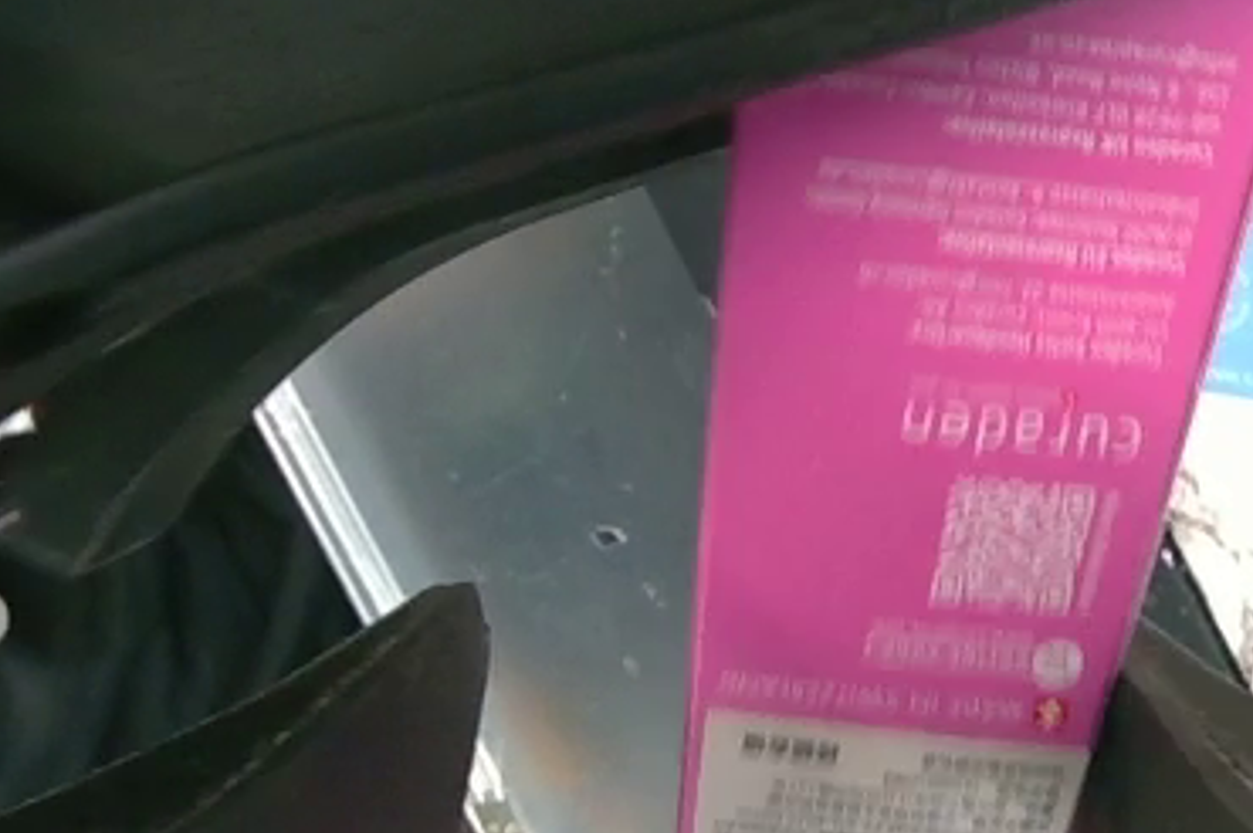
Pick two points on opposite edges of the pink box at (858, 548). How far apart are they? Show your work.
Actual size ~ 3.7 cm
Edges: (704, 505), (1128, 624)
Size in the image = sqrt((1128 - 704)**2 + (624 - 505)**2) = 440 px
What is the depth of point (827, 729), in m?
0.117
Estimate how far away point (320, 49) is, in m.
0.077
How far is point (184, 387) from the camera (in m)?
0.114
